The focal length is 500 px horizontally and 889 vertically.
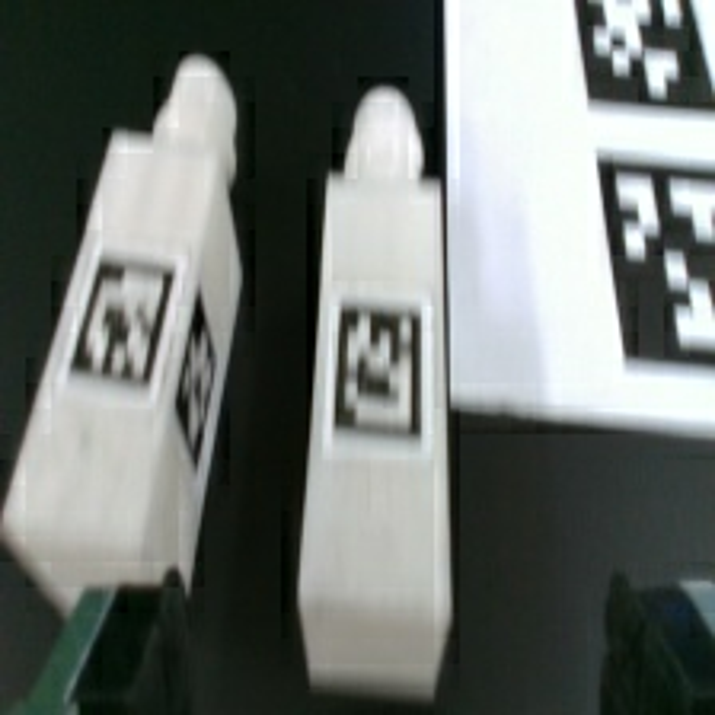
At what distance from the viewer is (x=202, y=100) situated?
0.155 m

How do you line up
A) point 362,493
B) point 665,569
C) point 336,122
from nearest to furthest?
point 362,493, point 665,569, point 336,122

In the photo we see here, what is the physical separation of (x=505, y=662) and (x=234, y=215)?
0.114m

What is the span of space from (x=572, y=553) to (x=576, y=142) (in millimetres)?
89

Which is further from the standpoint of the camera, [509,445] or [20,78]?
[20,78]

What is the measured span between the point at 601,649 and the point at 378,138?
0.099m

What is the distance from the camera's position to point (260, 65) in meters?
0.193

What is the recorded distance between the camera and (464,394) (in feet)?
0.490

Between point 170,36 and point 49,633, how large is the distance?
130 mm

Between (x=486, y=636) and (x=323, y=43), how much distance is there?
0.137m

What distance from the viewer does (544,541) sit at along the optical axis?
13.6 centimetres

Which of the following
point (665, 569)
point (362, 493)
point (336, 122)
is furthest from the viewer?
point (336, 122)

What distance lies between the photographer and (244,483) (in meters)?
0.141

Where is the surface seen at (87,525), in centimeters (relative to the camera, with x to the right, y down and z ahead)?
(-5.8, 2.1, 10.7)

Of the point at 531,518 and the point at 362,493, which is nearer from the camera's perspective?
the point at 362,493

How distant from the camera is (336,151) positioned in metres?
0.180

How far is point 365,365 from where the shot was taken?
0.117m

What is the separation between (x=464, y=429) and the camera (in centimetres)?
14.6

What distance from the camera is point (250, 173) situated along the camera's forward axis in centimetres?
17.6

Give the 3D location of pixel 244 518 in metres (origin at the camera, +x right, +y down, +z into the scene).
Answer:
(-0.032, 0.026, 0.138)

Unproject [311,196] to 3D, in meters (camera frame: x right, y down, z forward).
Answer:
(-0.018, -0.030, 0.173)

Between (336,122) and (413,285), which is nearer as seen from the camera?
(413,285)

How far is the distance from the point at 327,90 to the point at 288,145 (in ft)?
0.067
